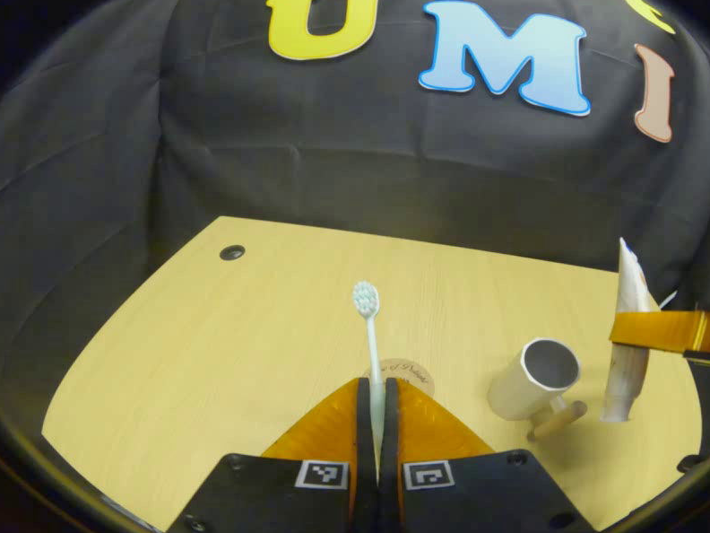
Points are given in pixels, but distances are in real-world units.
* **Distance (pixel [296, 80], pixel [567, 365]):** 83 cm
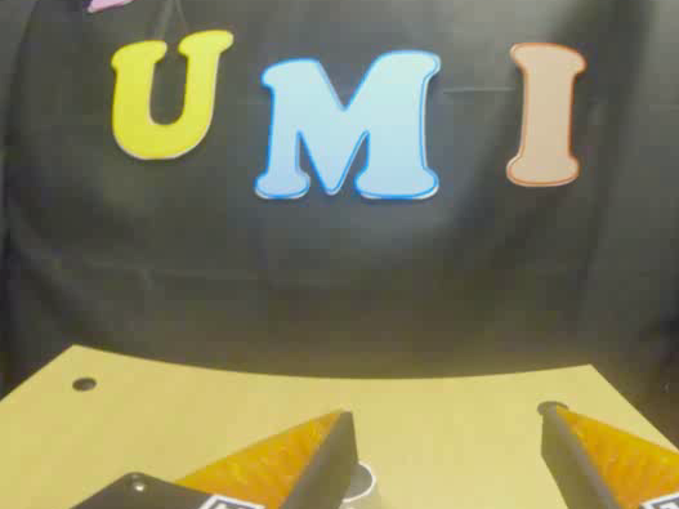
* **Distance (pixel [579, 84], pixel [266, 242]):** 70 cm
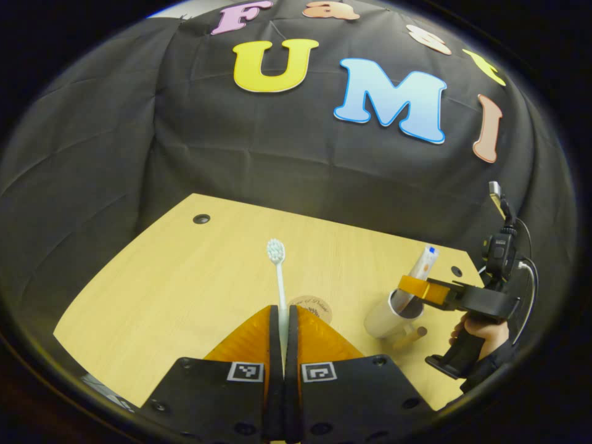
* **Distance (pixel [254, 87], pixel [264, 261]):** 69 cm
